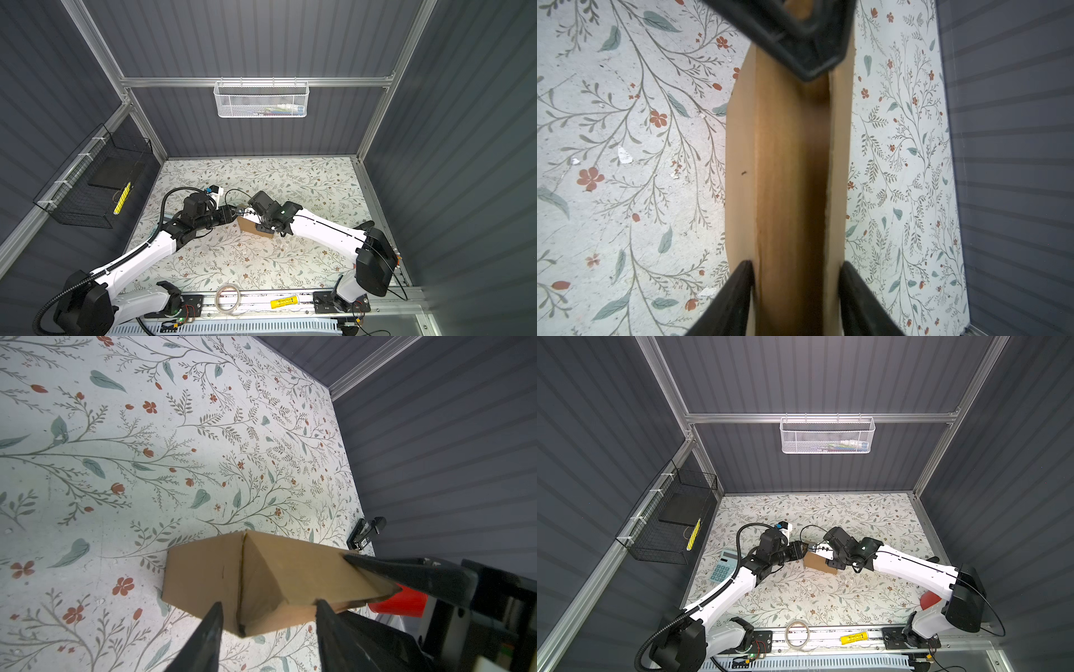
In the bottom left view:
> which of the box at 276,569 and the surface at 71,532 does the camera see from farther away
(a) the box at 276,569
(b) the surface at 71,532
b
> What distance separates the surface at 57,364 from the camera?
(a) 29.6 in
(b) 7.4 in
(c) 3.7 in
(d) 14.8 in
b
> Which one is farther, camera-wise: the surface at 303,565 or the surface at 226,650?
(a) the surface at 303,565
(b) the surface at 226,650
b
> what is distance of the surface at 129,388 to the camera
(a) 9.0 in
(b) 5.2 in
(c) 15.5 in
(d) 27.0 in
a
